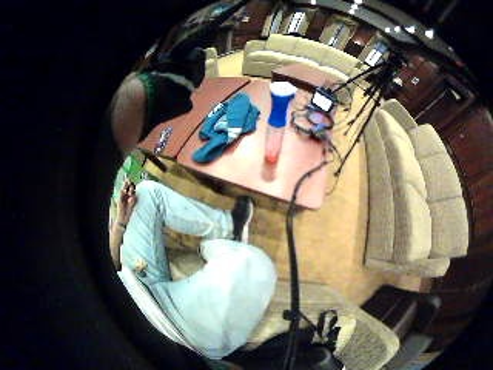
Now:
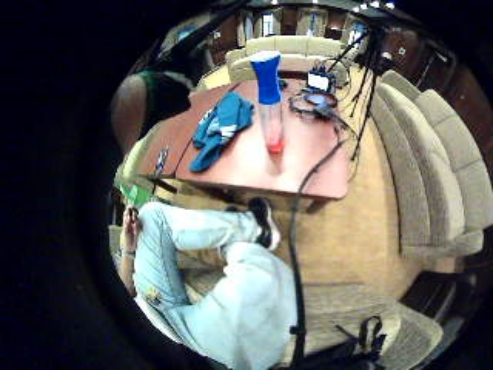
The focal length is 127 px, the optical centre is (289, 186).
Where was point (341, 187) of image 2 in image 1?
[318, 200]
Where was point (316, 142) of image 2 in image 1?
[306, 158]
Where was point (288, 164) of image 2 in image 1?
[279, 173]
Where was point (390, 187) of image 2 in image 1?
[364, 205]
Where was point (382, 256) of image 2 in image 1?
[347, 264]
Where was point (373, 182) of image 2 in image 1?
[349, 199]
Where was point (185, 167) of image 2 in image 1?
[187, 154]
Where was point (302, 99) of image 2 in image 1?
[304, 116]
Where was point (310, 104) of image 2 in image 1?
[309, 122]
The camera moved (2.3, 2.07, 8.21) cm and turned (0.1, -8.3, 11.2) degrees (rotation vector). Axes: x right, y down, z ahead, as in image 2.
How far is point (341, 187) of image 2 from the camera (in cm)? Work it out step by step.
Match in image 1: (318, 200)
Lens distortion: small
With the camera's turn undone = (318, 200) rotated by (-0.1, 8.3, -11.2) degrees = (340, 193)
Shift in y = 193 - 187 = 6 px, too small to triangulate
Depth by eye ≈ 32.9 cm
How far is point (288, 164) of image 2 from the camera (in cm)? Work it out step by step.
Match in image 1: (279, 173)
Lens distortion: small
With the camera's turn undone = (279, 173) rotated by (-0.1, 8.3, -11.2) degrees = (295, 174)
Shift in y = 174 - 164 = 10 px
Pixels from centre = 174 - 186 = -12 px
Depth = (focal length * move down - pixels from centre * move ahead) / shift = (127 * 2.07 - (-12) * 8.21) / 10 = (262.89 - (-98.52)) / 10 = 361.41 / 10 = 36.1 cm
